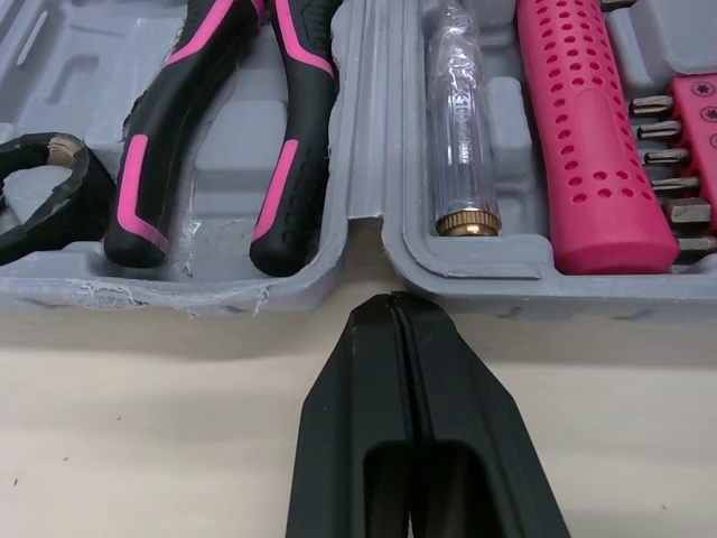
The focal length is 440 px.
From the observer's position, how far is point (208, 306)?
9.5 cm

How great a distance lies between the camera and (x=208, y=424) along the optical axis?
107mm

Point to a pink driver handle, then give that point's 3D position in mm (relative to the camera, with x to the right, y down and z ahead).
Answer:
(571, 135), at (50, -32, 103)

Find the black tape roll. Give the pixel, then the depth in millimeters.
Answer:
[33,195], 124 millimeters

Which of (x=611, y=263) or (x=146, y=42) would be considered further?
(x=146, y=42)

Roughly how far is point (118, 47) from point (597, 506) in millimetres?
199

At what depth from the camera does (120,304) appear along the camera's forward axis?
3.88 inches

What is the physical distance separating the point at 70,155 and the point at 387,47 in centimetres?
9.5

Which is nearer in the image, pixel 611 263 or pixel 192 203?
pixel 611 263

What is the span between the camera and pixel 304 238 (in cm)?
10.4

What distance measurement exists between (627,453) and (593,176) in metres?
0.060

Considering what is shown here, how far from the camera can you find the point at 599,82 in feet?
0.357

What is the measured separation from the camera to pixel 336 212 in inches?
3.87

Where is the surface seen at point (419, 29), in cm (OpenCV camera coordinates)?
(1.7, -6.7, 12.2)

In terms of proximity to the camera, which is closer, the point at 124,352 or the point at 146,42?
the point at 124,352

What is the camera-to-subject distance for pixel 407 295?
93 millimetres

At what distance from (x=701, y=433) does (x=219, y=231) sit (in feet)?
0.400

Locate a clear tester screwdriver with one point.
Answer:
(459, 124)

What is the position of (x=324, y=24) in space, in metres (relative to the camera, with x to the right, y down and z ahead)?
(-0.010, -0.072, 0.129)

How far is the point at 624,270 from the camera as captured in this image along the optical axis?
0.090 m
